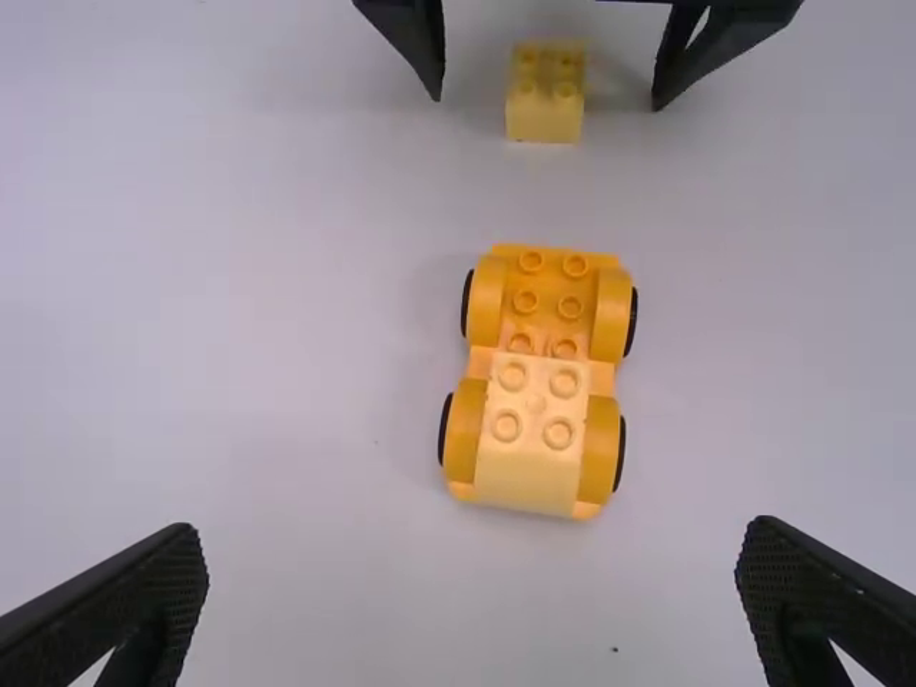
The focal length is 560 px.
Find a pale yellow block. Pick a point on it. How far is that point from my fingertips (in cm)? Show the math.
Where the fingertips would meet: at (473, 551), depth: about 9.5 cm
Pale yellow block: at (533, 432), depth: about 17.0 cm
Ahead = object depth - fingertip depth = 17.0 - 9.5 = 7.5 cm
Right of the fingertips: about 1.9 cm
Down from the fingertips: about -0.9 cm
Total distance = sqrt(ahead^2 + right^2 + down^2) = sqrt(7.5^2 + 1.9^2 + (-0.9)^2) = 7.8 cm
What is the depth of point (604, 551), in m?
0.20
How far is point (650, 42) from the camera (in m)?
0.26
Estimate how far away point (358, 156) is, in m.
0.25
